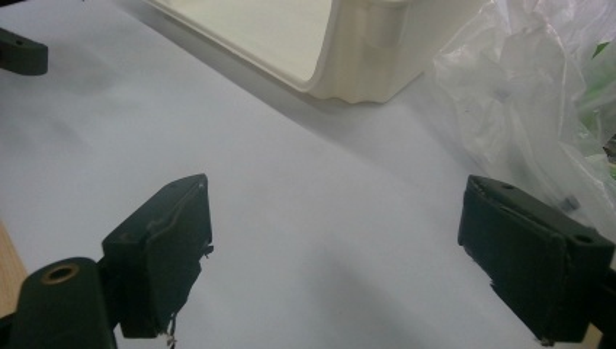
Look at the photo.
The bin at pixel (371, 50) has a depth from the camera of 17.6 cm.
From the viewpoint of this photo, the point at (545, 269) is 6.6 cm away.
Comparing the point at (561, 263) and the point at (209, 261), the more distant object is the point at (209, 261).
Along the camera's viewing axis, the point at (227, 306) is 14.4 cm out.
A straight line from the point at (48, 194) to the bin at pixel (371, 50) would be 20.3 cm long.
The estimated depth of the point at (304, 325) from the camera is 13.9 cm.
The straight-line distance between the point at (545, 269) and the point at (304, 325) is 10.1 cm.
